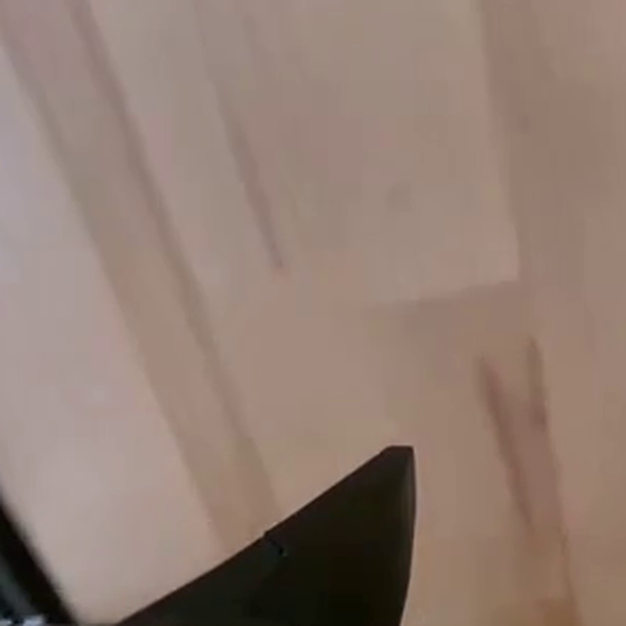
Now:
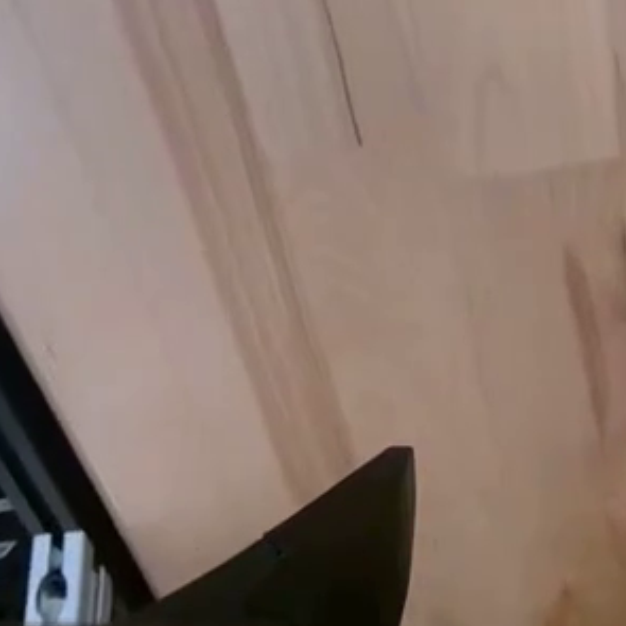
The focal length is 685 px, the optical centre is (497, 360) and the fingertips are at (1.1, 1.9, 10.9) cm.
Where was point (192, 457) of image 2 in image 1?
[135, 540]
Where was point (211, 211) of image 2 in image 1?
[148, 330]
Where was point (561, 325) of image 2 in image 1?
[480, 430]
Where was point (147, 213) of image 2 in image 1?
[88, 331]
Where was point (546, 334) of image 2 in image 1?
[467, 437]
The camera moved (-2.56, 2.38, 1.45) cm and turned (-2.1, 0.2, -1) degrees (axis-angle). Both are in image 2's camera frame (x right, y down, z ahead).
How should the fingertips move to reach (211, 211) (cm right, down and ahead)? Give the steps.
Match in image 1: (148, 330)
Lens distortion: small
Corrected for the turn = (148, 330) rotated by (2.1, -0.2, 1) degrees = (145, 299)
Parallax in y = 299 - 211 = 88 px
Pixels from centre = 299 - 360 = -61 px
Depth = (focal length * move down - pixels from centre * move ahead) / parallax = (685 * 2.38 - (-61) * 1.45) / 88 = (1630.3 - (-88.45)) / 88 = 1718.75 / 88 = 19.5 cm
Right of the camera = (x - centre x) * depth / focal length = (211 - 497) * 19.5 / 685 = -8.1 cm
Down from the camera = (y - centre y) * depth / focal length = (211 - 360) * 19.5 / 685 = -4.2 cm
From the fingertips = (right, down, depth) - fingertips = (-8.1, -4.2, 19.5) - (1.1, 1.9, 10.9) = (-9.2, -6.1, 8.6) cm
Between the fingers? no
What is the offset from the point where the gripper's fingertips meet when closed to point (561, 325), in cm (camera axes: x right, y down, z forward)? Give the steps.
Match in image 1: (480, 430)
Lens distortion: small
Corrected for the turn = (480, 430) rotated by (2.1, -0.2, 1) degrees = (477, 404)
Parallax in x = 477 - 561 = -84 px
Pixels from centre = 477 - 497 = -20 px
Depth = (focal length * move right - pixels from centre * move ahead) / parallax = (685 * (-2.56) - (-20) * 1.45) / (-84) = (-1753.6 - (-29)) / (-84) = -1724.6 / (-84) = 20.5 cm
Right of the camera = (x - centre x) * depth / focal length = (561 - 497) * 20.5 / 685 = 1.9 cm
Down from the camera = (y - centre y) * depth / focal length = (325 - 360) * 20.5 / 685 = -1.0 cm
From the fingertips = (right, down, depth) - fingertips = (1.9, -1.0, 20.5) - (1.1, 1.9, 10.9) = (0.8, -2.9, 9.6) cm
Between the fingers? no
